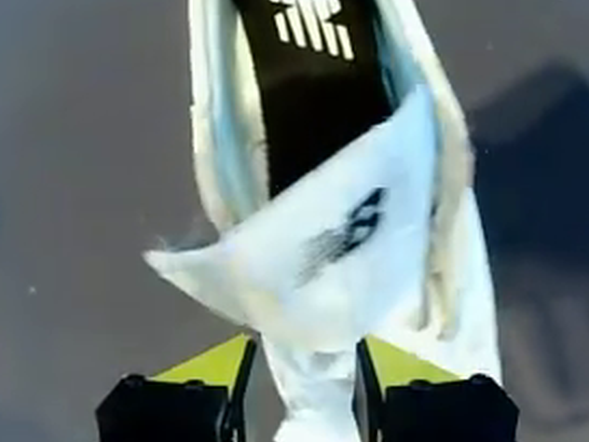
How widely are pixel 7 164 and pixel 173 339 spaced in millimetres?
156

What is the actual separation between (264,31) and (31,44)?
17.1 centimetres

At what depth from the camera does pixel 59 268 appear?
25.6 cm

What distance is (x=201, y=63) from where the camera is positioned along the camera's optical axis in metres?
0.143

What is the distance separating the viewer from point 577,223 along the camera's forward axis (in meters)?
0.206

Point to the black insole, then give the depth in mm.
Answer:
(303, 48), 181 mm

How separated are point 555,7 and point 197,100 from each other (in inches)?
7.52

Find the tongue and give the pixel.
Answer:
(335,251)

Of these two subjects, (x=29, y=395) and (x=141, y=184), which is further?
(x=29, y=395)

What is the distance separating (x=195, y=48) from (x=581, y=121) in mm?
191

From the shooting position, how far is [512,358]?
8.69 inches

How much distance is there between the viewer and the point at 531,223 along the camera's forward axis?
0.210 meters

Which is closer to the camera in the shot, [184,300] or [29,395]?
[184,300]

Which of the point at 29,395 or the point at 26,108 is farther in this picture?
the point at 29,395

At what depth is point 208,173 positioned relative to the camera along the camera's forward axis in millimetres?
140

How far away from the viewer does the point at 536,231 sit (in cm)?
21.0

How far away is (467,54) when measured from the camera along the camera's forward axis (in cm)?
20.5

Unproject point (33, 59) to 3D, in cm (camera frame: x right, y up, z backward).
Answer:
(-16.8, 9.7, -24.3)

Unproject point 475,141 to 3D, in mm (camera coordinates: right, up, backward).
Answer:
(89, 38, -210)
